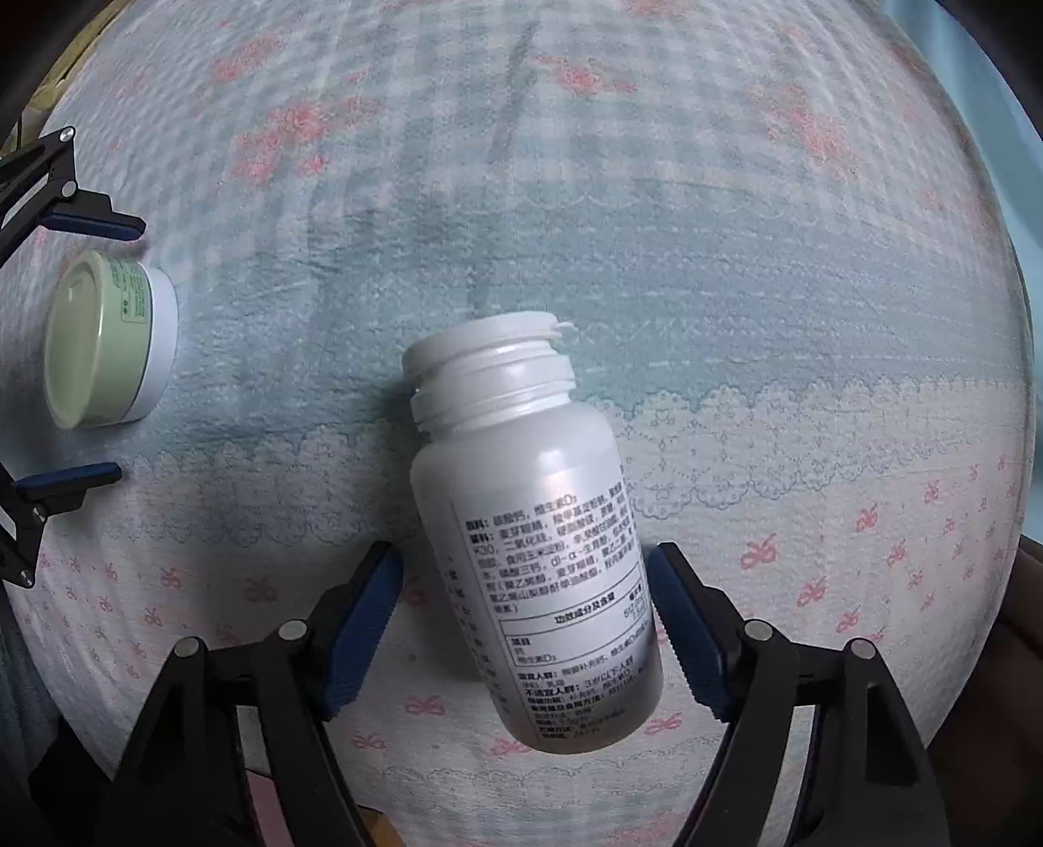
Distance of the bed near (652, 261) from the lens in mm?
Answer:
104 mm
What's the white bottle's width in mm?
Answer:
43 mm
what depth is the white bottle at
Measure in mm.
Answer:
71 mm
